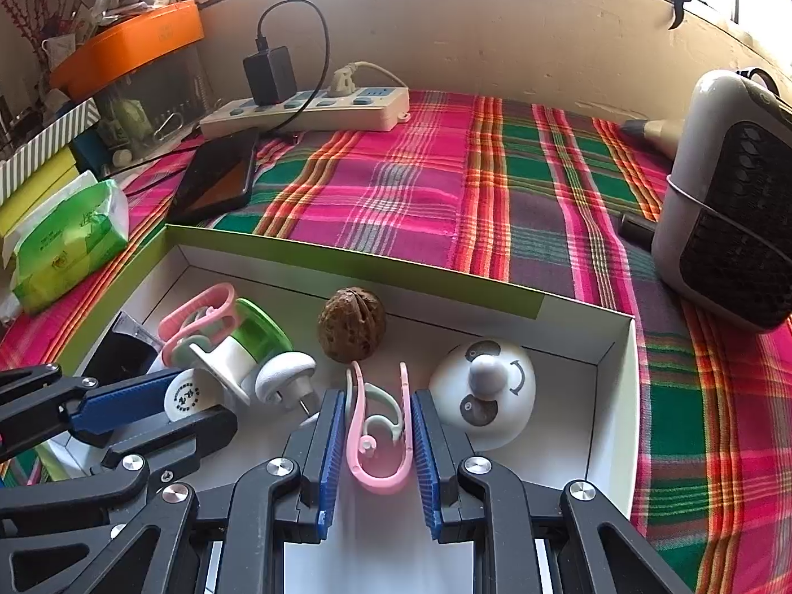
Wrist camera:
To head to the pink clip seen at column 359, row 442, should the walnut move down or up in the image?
Down.
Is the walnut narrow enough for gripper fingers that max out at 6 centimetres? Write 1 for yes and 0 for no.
1
